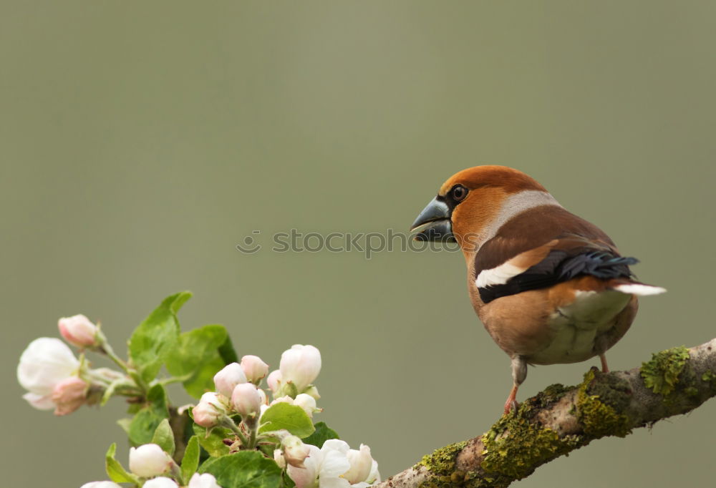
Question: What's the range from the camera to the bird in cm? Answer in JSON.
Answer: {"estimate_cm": 38.7}

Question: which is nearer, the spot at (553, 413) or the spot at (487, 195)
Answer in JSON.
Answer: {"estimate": "spot at (553, 413)"}

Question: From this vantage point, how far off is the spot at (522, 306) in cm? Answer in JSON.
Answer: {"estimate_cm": 38.4}

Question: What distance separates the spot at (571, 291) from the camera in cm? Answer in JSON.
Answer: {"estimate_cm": 36.9}

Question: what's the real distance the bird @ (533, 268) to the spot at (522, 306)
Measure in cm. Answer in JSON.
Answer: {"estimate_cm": 1.5}

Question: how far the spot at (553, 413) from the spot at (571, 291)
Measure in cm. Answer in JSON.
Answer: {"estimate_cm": 5.3}

